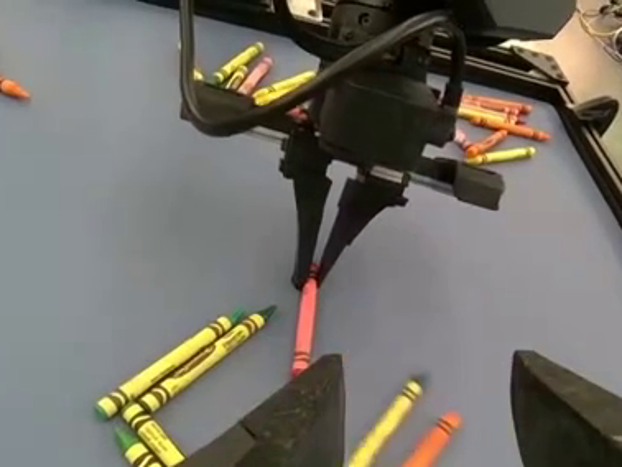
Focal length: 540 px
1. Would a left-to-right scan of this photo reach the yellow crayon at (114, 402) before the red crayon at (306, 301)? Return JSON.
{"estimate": "yes"}
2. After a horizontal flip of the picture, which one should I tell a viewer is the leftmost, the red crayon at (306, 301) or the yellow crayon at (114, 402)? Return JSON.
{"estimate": "the red crayon"}
